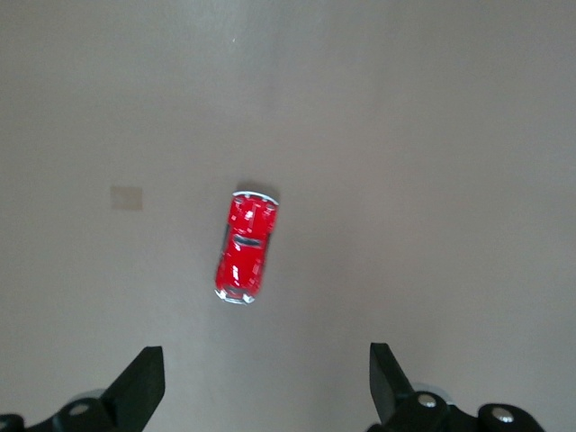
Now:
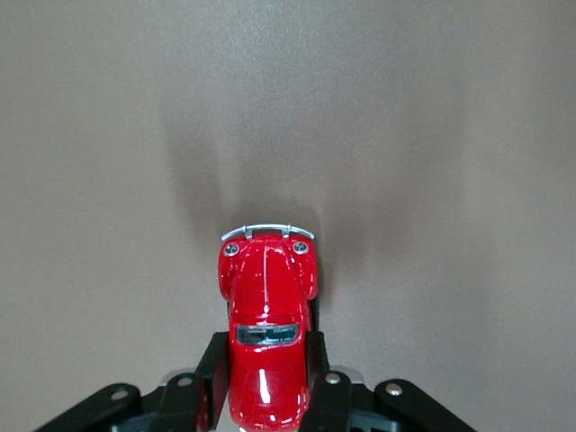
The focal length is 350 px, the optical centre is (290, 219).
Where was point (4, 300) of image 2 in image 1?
[98, 357]
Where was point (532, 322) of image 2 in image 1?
[329, 395]
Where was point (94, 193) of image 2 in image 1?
[157, 321]
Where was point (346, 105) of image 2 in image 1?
[274, 308]
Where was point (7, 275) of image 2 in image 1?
[103, 347]
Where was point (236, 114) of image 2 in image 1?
[229, 303]
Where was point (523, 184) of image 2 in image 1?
[334, 346]
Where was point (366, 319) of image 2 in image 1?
[264, 385]
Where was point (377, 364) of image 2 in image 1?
[265, 403]
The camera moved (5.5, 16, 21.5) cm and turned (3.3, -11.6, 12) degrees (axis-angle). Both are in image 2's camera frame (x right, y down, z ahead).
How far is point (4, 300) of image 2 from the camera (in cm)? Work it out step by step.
In image 1: (98, 357)
Lens distortion: small
Without the rotation = (98, 357) rotated by (-3.3, 11.6, -12) degrees = (210, 397)
Parallax in x = 210 - 4 = 206 px
Pixels from centre = 210 - 290 = -80 px
Depth = (focal length · move right - pixels from centre · move ahead) / parallax = (350 · 5.5 - (-80) · 21.5) / 206 = (1925 - (-1720)) / 206 = 3645 / 206 = 17.7 cm
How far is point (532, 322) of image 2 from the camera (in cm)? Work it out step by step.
In image 1: (329, 395)
Lens distortion: small
Without the rotation = (329, 395) rotated by (-3.3, 11.6, -12) degrees = (448, 411)
Parallax in y = 411 - 322 = 89 px
Pixels from centre = 411 - 219 = 192 px
Depth = (focal length · move down - pixels from centre · move ahead) / parallax = (350 · 16 - 192 · 21.5) / 89 = (5600 - 4128) / 89 = 1472 / 89 = 16.5 cm
